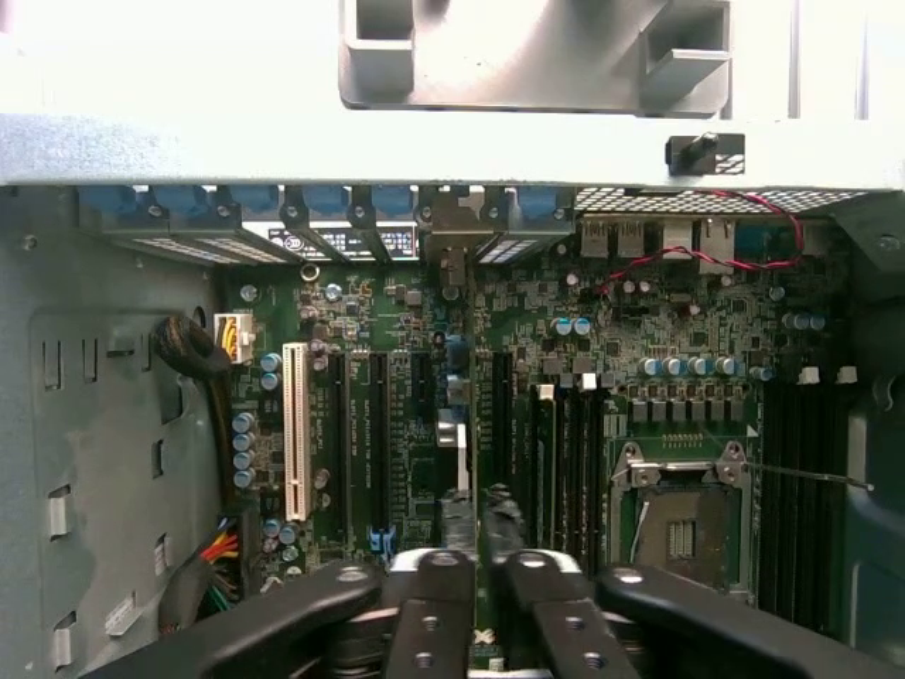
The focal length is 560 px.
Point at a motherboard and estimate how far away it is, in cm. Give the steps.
Location: (586, 378)
Edge pixels: (232, 391), (763, 414)
Apparent size = sqrt((763 - 232)**2 + (414 - 391)**2) = 531 px
Physical size ~ 27.4 cm
Depth = focal length * physical size / apparent size = 560 * 27.4 / 531 = 28.9 cm
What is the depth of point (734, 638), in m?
0.082
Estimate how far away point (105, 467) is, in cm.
18.2
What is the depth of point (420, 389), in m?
0.275
